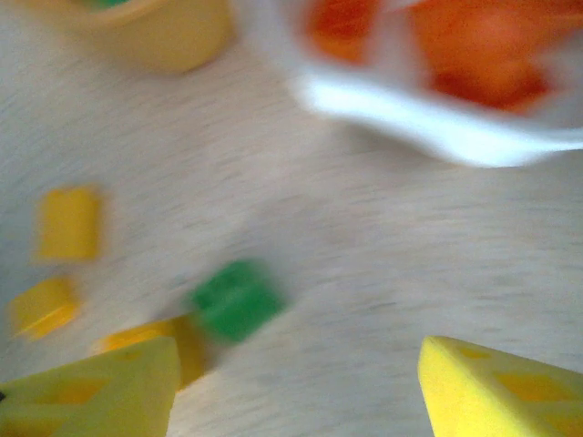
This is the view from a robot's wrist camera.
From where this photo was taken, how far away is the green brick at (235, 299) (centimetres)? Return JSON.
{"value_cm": 15.9}
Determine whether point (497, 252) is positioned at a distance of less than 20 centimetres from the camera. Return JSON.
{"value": true}
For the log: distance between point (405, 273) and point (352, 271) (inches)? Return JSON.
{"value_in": 1.0}
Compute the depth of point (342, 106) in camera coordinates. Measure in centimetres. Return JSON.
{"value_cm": 18.1}
